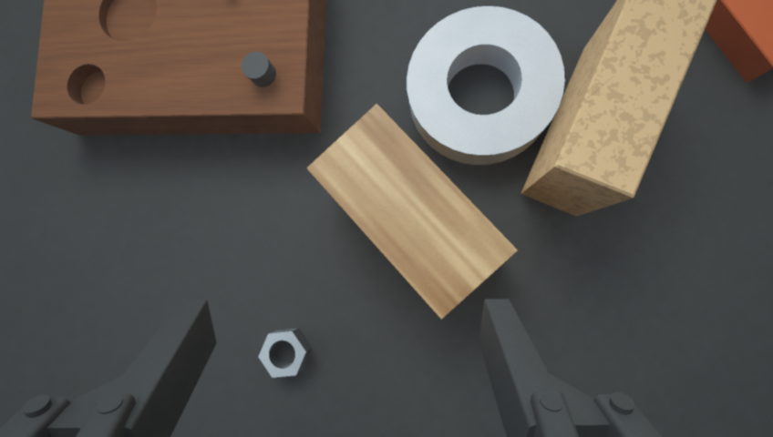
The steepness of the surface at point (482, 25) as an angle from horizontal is 0°.
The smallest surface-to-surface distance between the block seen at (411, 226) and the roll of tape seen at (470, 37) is 1 centimeter.
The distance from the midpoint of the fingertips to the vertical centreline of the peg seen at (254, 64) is 11 centimeters.
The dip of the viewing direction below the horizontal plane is 81°.
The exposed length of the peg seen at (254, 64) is 1 centimeter.
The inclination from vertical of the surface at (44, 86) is 90°.
